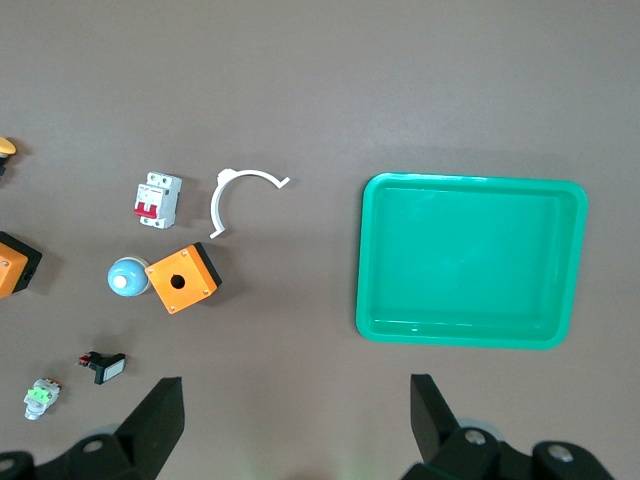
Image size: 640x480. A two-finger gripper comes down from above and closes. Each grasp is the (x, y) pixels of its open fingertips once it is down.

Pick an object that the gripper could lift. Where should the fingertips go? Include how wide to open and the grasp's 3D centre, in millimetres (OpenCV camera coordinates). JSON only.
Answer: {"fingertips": [[130, 192], [183, 206]], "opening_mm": 81, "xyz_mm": [-243, -62, 569]}

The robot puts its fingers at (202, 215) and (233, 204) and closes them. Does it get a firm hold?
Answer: Yes

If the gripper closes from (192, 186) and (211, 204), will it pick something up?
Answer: No

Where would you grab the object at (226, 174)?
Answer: [[219, 166], [235, 188]]

